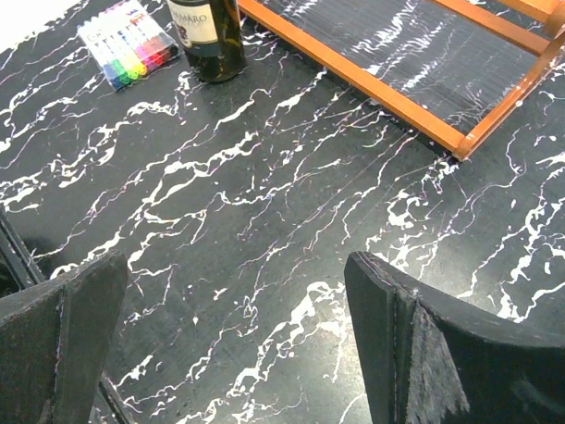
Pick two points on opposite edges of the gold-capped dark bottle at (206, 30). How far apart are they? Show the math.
Physical size ≈ 6.9 cm
Endpoints: (179, 36), (239, 25)
Size in the image = √((239 - 179)² + (36 - 25)²) = 61 px
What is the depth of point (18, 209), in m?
0.471
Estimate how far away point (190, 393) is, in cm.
36.4
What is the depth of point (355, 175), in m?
0.435
